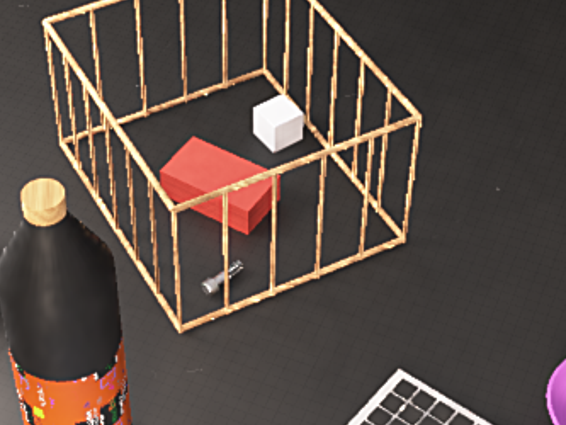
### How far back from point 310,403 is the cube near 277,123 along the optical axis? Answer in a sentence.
How much farther the cube near 277,123 is than point 310,403 from the camera: 0.19 metres.

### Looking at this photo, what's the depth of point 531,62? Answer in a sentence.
Seen from the camera, point 531,62 lies at a depth of 1.52 metres.

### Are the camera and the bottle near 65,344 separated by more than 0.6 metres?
Yes.

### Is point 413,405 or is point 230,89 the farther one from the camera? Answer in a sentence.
Of the pair point 413,405 and point 230,89, the one farther out is point 230,89.

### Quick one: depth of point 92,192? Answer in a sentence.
Measured from the camera, point 92,192 is 1.36 metres away.

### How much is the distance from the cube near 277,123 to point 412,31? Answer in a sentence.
The real-world distance between the cube near 277,123 and point 412,31 is approximately 0.25 metres.

